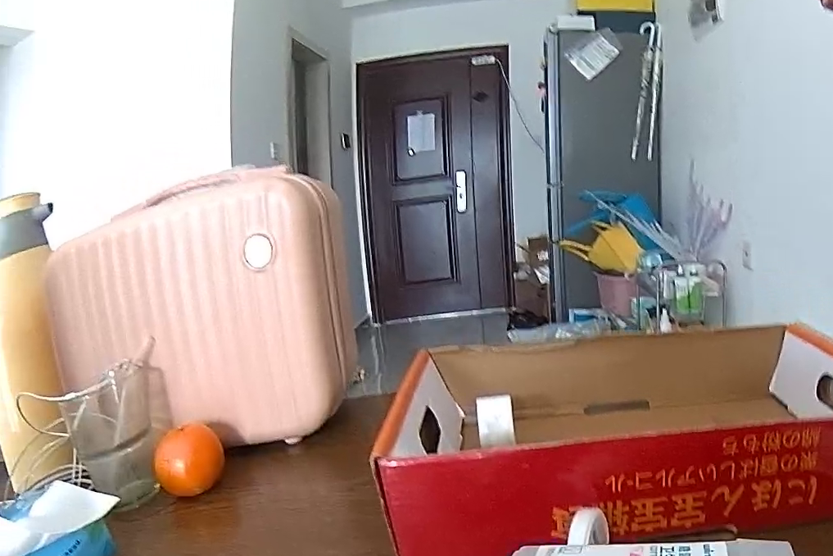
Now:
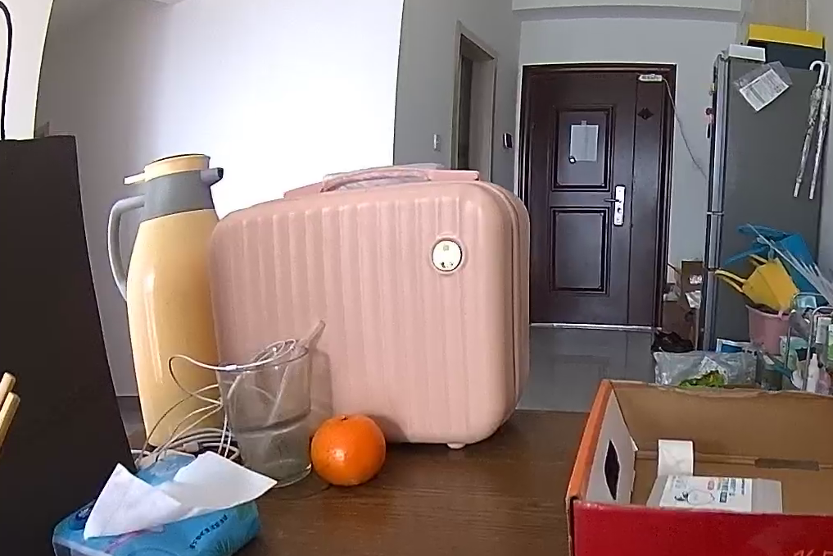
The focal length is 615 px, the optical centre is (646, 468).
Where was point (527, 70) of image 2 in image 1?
[361, 68]
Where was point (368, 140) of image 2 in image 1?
[205, 158]
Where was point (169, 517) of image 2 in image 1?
[25, 549]
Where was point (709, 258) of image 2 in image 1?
[553, 231]
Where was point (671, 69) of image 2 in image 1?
[503, 49]
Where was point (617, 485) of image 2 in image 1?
[437, 448]
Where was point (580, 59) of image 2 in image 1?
[412, 50]
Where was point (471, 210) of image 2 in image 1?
[276, 202]
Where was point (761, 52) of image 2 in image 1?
[590, 21]
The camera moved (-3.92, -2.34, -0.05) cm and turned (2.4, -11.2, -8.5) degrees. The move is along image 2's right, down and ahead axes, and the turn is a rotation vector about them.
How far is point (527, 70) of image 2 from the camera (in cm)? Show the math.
Match in image 1: (361, 68)
Lens distortion: too large to triangulate
Depth by eye: about 399.6 cm
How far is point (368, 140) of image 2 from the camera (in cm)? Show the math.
Match in image 1: (205, 158)
Lens distortion: too large to triangulate
Depth by eye: about 227.5 cm
